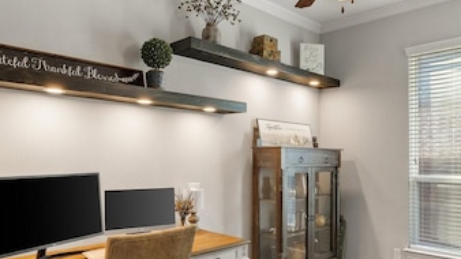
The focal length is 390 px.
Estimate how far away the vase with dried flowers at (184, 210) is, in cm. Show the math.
Opposite edges: (184, 191), (186, 225)
True size ~ 26.5 cm
Size in pixels = sqrt((186 - 184)**2 + (225 - 191)**2) = 34 px
Depth = focal length * true size / size in pixels = 390 * 26.5 / 34 = 304.0 cm
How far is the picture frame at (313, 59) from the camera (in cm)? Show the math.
Opposite edges: (312, 42), (312, 72)
True size ~ 32.9 cm
Size in pixels = 72 - 42 = 30 px
Depth = focal length * true size / size in pixels = 390 * 32.9 / 30 = 427.7 cm
